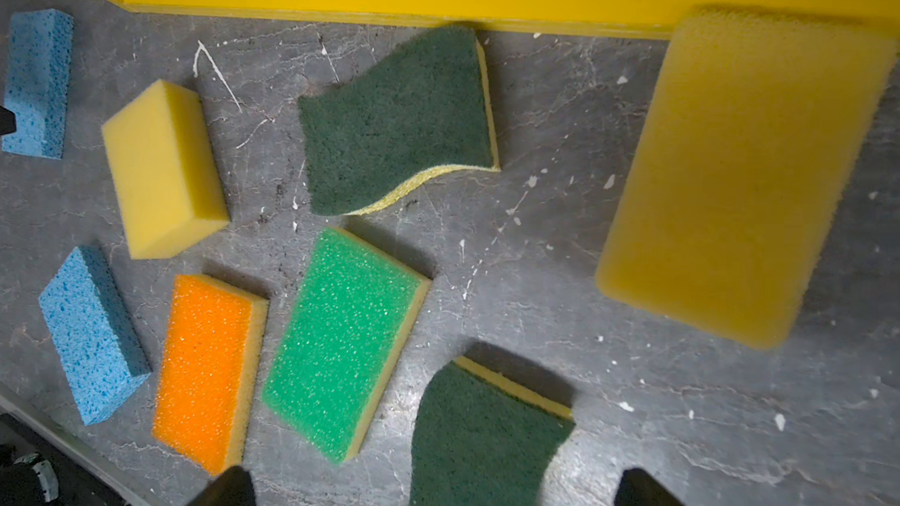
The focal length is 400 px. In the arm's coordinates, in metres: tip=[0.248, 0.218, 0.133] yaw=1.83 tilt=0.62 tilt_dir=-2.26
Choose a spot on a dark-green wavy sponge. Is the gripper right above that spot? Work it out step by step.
Dark-green wavy sponge: at (477, 475)
Spot straight below the gripper: (525, 365)
Error right in the picture ≈ -0.019 m
Error up in the picture ≈ -0.046 m
Picture right, in the arm's axes = (cos(yaw), sin(yaw)) = (cos(1.83), sin(1.83)) = (-0.256, 0.967)
Picture up, in the arm's axes = (-sin(yaw), cos(yaw)) = (-0.967, -0.256)
Move = error right × picture right + error up × picture up = -0.019 × (-0.256, 0.967) + (-0.046) × (-0.967, -0.256) = (0.049, -0.007) m
Target = tip + move = (0.248, 0.218) + (0.049, -0.007) = (0.297, 0.211) m
Distance to move = √(0.049² + (-0.007)²) = 0.049 m
Lined up (within 0.02 m)? 0.049 ≥ 0.02, so no
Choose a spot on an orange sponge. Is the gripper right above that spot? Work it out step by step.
Orange sponge: at (210, 370)
Spot straight below the gripper: (525, 365)
Error right in the picture ≈ -0.206 m
Error up in the picture ≈ -0.016 m
Picture right, in the arm's axes = (cos(yaw), sin(yaw)) = (cos(1.83), sin(1.83)) = (-0.256, 0.967)
Picture up, in the arm's axes = (-sin(yaw), cos(yaw)) = (-0.967, -0.256)
Move = error right × picture right + error up × picture up = -0.206 × (-0.256, 0.967) + (-0.016) × (-0.967, -0.256) = (0.068, -0.195) m
Target = tip + move = (0.248, 0.218) + (0.068, -0.195) = (0.316, 0.023) m
Distance to move = √(0.068² + (-0.195)²) = 0.207 m
Lined up (within 0.02 m)? 0.207 ≥ 0.02, so no
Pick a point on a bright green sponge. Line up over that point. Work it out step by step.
Bright green sponge: at (346, 342)
Spot straight below the gripper: (525, 365)
Error right in the picture ≈ -0.097 m
Error up in the picture ≈ 0.009 m
Picture right, in the arm's axes = (cos(yaw), sin(yaw)) = (cos(1.83), sin(1.83)) = (-0.256, 0.967)
Picture up, in the arm's axes = (-sin(yaw), cos(yaw)) = (-0.967, -0.256)
Move = error right × picture right + error up × picture up = -0.097 × (-0.256, 0.967) + 0.009 × (-0.967, -0.256) = (0.016, -0.096) m
Target = tip + move = (0.248, 0.218) + (0.016, -0.096) = (0.264, 0.122) m
Distance to move = √(0.016² + (-0.096)²) = 0.097 m
Lined up before the move (within 0.02 m)? 0.097 ≥ 0.02, so no
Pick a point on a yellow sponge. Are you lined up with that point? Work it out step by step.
Yellow sponge: at (743, 172)
Spot straight below the gripper: (525, 365)
Error right in the picture ≈ 0.089 m
Error up in the picture ≈ 0.081 m
Picture right, in the arm's axes = (cos(yaw), sin(yaw)) = (cos(1.83), sin(1.83)) = (-0.256, 0.967)
Picture up, in the arm's axes = (-sin(yaw), cos(yaw)) = (-0.967, -0.256)
Move = error right × picture right + error up × picture up = 0.089 × (-0.256, 0.967) + 0.081 × (-0.967, -0.256) = (-0.101, 0.065) m
Target = tip + move = (0.248, 0.218) + (-0.101, 0.065) = (0.147, 0.283) m
Distance to move = √((-0.101)² + 0.065²) = 0.120 m
Lined up (within 0.02 m)? 0.120 ≥ 0.02, so no
